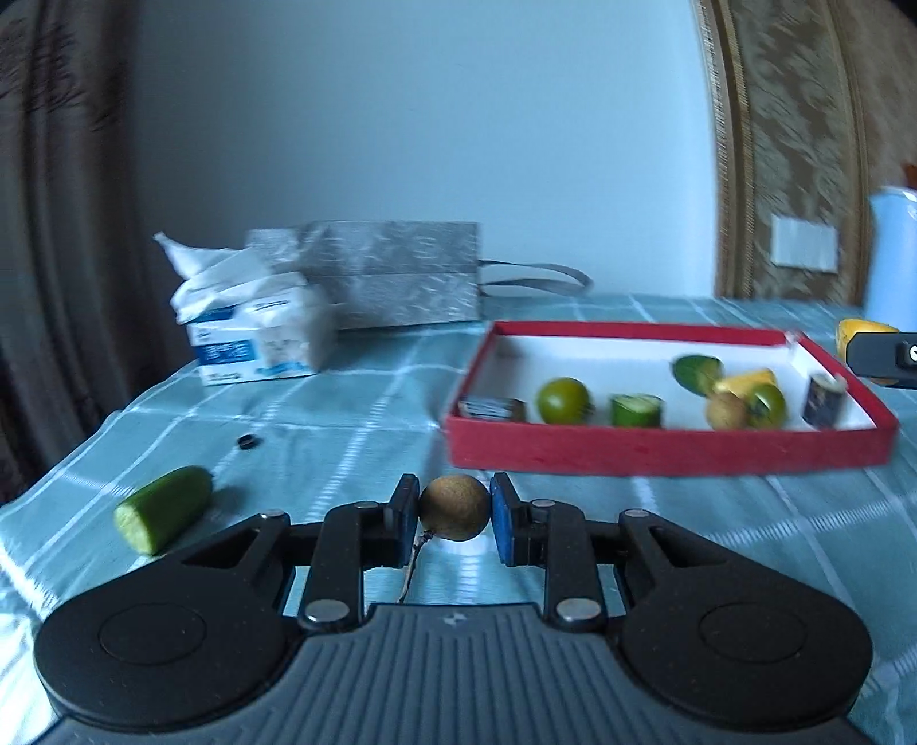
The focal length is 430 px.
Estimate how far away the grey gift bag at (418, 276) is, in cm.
49.3
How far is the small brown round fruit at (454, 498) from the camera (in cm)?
13.0
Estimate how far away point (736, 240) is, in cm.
58.7
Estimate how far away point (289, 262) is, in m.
0.462
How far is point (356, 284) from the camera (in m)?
0.481
